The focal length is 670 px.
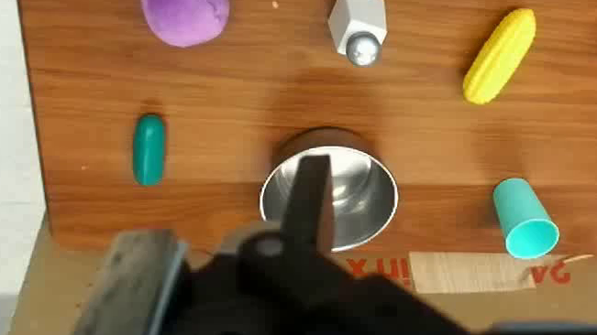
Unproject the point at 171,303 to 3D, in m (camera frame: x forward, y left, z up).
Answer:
(0.108, 0.019, -0.020)

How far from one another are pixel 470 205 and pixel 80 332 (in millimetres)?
608

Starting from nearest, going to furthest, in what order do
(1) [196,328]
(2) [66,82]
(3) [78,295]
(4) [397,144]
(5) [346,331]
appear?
(5) [346,331] → (1) [196,328] → (2) [66,82] → (4) [397,144] → (3) [78,295]

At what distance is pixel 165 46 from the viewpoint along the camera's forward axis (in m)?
0.552

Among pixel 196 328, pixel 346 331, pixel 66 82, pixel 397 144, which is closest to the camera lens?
pixel 346 331

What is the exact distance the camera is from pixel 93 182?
638mm

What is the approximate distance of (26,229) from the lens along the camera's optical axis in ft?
5.360

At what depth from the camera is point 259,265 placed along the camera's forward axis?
11.3cm

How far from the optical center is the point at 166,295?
4.24 inches

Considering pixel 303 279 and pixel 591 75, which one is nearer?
pixel 303 279

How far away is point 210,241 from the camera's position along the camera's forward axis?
0.690 m

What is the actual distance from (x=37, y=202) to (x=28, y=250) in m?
0.150

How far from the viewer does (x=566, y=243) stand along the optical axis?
0.715 m

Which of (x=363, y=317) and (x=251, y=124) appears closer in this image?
(x=363, y=317)

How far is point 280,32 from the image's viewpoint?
0.544m

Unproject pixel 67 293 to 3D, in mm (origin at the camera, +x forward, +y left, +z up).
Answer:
(682, 212, -116)

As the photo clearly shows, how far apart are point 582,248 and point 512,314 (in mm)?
110

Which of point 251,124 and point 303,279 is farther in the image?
point 251,124

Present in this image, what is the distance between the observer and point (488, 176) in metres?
0.648

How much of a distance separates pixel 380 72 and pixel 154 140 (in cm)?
19.7

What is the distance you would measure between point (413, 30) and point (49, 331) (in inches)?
16.56

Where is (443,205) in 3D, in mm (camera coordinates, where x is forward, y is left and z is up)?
(672, -146, -39)
